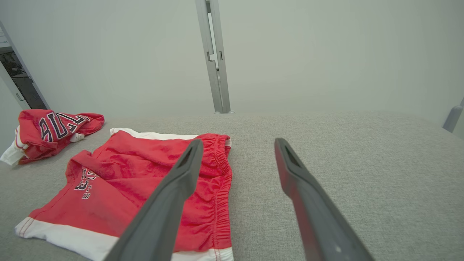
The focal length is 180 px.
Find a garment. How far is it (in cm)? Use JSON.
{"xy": [49, 129], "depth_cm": 37.8}
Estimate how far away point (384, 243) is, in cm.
17.6
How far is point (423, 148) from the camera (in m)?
0.291
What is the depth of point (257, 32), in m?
0.661
